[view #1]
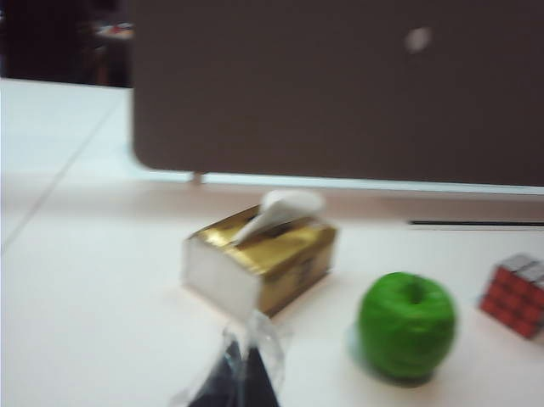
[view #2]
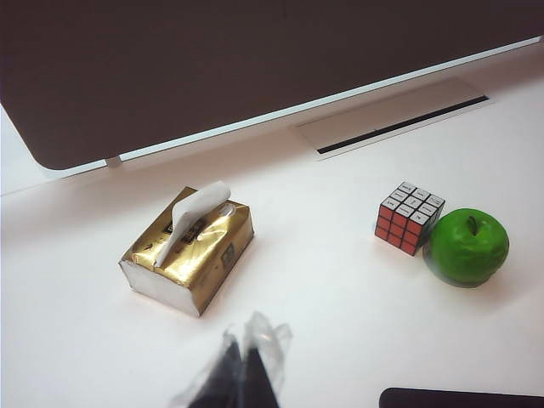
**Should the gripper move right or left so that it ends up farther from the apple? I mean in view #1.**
left

